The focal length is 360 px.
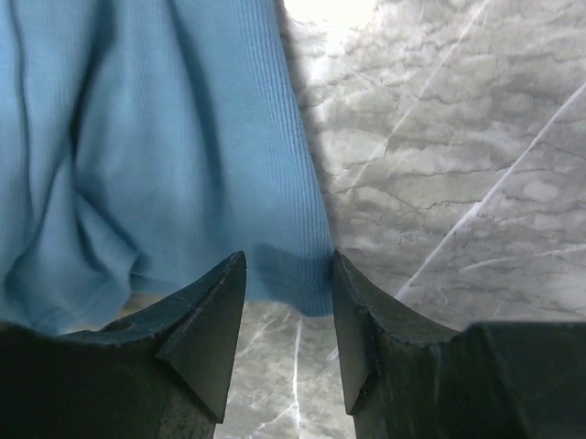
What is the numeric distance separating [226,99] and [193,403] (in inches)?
4.17

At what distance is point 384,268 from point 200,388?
0.09 meters

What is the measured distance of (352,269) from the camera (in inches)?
4.82

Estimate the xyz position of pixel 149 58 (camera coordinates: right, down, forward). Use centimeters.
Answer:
(-6.0, -6.3, 14.2)

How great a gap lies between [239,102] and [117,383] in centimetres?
10.9

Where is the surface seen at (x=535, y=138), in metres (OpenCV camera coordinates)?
(0.077, -0.026, 0.116)

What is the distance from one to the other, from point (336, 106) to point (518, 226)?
0.08 meters

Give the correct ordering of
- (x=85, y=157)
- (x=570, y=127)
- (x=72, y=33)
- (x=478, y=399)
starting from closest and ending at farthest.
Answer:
1. (x=478, y=399)
2. (x=570, y=127)
3. (x=72, y=33)
4. (x=85, y=157)

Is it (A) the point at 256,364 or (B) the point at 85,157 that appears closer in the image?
(B) the point at 85,157

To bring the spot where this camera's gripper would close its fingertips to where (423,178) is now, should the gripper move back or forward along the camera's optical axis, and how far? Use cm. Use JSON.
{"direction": "back", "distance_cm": 1.8}

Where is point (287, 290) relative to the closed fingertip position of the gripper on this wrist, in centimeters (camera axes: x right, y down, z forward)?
(-0.1, 1.4, 1.2)

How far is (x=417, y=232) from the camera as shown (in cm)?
13.9

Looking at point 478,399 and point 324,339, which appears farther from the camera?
point 324,339

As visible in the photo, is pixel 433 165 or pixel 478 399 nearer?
pixel 478 399

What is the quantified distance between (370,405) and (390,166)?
3.52 inches

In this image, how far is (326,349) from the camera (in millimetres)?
173

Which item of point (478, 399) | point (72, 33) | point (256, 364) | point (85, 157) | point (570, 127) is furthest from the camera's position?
point (256, 364)

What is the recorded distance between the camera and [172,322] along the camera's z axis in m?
0.08

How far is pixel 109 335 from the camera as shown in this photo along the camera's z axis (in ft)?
0.22

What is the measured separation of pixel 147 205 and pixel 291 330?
0.09 metres

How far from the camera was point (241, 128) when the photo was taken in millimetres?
141

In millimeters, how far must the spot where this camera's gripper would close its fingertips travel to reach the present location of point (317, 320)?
38

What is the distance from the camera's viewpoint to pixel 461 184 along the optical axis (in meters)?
0.13

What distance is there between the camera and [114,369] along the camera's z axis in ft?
0.16

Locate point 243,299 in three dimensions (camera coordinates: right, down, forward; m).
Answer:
(-0.022, 0.032, 0.141)

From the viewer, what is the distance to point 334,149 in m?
0.14

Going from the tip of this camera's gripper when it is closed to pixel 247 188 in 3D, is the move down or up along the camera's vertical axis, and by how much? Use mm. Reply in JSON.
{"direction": "up", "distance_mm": 30}
